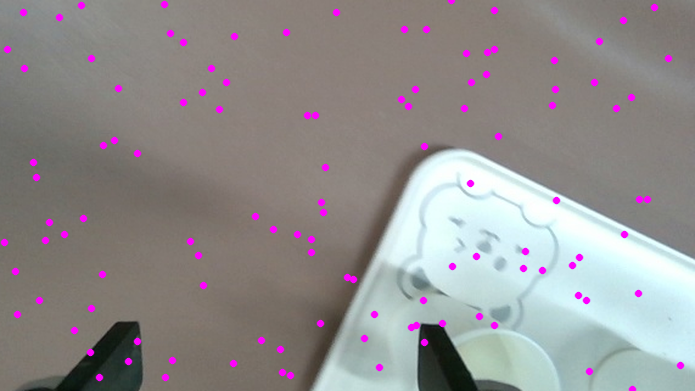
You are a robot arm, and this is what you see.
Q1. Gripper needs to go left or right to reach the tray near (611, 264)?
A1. For the tray near (611, 264), it's right.

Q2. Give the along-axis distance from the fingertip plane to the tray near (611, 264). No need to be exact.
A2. Estimated 16 cm.

